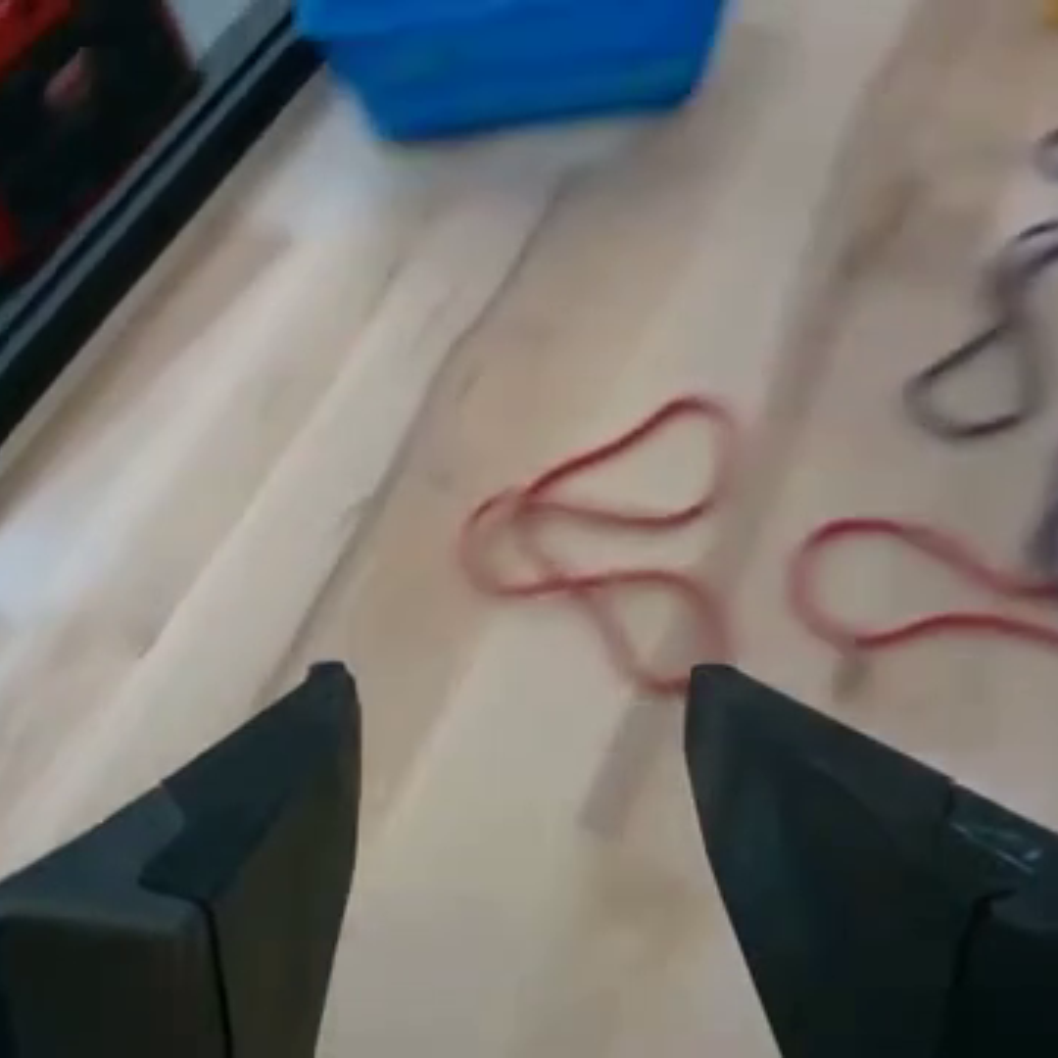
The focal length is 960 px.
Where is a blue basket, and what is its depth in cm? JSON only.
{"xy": [454, 63], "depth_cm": 33.5}
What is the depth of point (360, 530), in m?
0.288
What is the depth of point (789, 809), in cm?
8.0
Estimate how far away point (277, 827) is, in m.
0.070
